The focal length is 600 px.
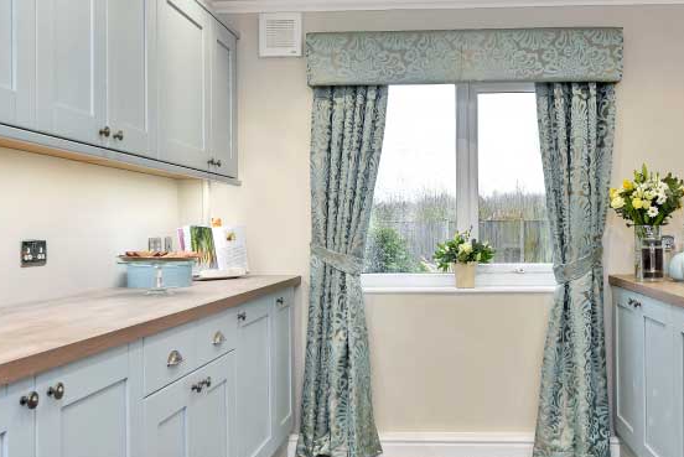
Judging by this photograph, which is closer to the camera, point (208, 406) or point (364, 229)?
point (208, 406)

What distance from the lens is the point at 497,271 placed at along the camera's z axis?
10.9ft

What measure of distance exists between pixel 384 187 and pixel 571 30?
132 cm

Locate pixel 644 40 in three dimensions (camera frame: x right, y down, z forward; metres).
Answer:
(1.64, -1.02, 3.09)

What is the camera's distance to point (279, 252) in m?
3.40

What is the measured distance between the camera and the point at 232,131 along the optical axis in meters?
3.35

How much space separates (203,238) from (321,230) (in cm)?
61

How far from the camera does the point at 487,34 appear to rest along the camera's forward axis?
10.3 feet

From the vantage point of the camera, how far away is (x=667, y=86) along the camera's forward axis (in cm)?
308

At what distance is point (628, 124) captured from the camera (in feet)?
10.2

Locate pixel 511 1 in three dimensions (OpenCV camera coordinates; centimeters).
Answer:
(92, -123, 317)

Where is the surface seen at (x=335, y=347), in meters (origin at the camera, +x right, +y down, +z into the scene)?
(-0.03, 0.63, 3.15)

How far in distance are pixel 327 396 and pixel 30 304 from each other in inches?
61.5

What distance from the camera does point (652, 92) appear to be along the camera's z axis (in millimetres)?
3093

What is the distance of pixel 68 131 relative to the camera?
193 centimetres

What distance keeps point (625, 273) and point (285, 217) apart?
1.90 m

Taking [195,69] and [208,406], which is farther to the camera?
[195,69]

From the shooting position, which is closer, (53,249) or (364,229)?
(53,249)

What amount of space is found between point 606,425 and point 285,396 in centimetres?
168

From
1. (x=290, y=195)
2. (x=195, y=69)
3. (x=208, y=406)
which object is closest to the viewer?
(x=208, y=406)

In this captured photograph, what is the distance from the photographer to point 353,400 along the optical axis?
122 inches

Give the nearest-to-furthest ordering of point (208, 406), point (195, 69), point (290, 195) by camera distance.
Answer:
point (208, 406) → point (195, 69) → point (290, 195)

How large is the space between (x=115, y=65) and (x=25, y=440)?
4.49 ft
